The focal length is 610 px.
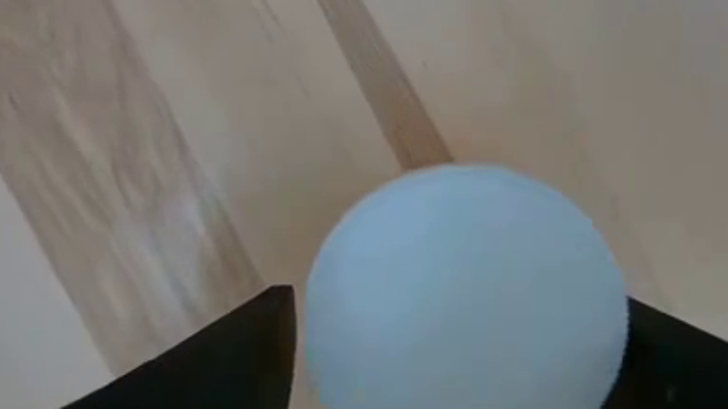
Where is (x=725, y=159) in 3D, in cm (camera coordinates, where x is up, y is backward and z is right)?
(1.1, -14.3, 8.7)

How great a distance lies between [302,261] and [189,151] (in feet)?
0.126

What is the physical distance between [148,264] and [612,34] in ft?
0.413

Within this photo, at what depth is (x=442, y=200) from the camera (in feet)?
0.282

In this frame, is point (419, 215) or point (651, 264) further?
point (651, 264)

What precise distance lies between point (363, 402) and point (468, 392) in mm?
15

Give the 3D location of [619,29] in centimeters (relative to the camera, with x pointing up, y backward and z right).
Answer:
(4.1, -14.1, 6.0)

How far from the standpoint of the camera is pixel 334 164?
0.489ft

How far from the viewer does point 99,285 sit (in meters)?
0.156

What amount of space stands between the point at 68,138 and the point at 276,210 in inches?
2.14

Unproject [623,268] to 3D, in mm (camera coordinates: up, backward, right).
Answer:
(-16, -147, 63)

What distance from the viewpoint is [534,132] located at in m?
0.145

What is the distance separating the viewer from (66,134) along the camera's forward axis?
6.01 inches

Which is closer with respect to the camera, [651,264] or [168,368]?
[168,368]

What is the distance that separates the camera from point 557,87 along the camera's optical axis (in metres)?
0.144

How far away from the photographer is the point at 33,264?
15.7 centimetres

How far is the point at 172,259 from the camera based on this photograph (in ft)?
0.506

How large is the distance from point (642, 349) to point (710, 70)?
89 mm

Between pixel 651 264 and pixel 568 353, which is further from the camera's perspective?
pixel 651 264

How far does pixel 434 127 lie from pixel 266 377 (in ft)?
0.261

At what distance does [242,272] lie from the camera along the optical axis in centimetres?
15.3
